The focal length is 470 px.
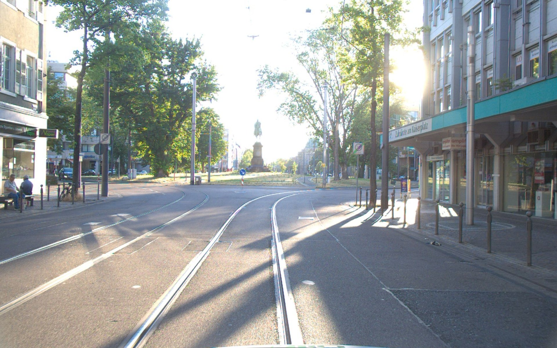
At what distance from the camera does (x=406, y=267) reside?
26.4ft

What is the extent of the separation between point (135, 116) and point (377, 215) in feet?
163

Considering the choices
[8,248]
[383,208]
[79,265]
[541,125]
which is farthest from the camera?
[383,208]

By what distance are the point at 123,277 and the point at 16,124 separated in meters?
22.1

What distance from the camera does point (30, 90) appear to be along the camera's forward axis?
27.3m

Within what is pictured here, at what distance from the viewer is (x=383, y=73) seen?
22.8 metres

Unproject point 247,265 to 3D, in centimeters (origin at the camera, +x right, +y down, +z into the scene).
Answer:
(-60, 151, 787)

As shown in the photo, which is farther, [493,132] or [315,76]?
[315,76]

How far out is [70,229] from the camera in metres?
12.4

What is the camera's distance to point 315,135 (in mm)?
64183

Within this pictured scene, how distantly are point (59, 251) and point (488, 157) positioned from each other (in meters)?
18.0

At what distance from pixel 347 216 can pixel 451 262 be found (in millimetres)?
9142

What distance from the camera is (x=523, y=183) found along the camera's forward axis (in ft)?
70.3

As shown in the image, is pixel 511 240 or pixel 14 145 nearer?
pixel 511 240

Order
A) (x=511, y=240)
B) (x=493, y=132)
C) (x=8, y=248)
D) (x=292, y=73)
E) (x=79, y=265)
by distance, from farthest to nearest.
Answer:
(x=292, y=73) > (x=493, y=132) > (x=511, y=240) > (x=8, y=248) > (x=79, y=265)

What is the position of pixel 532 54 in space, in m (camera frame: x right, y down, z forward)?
(9.71, -4.32, 18.25)

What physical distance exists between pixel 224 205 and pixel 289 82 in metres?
41.7

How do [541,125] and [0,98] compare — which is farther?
[0,98]

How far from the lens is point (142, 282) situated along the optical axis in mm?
6557

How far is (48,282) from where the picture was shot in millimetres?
6473

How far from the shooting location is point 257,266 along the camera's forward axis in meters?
7.74

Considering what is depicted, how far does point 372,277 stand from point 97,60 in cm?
2135

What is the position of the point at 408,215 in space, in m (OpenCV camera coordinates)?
(4.80, 1.64, 17.97)
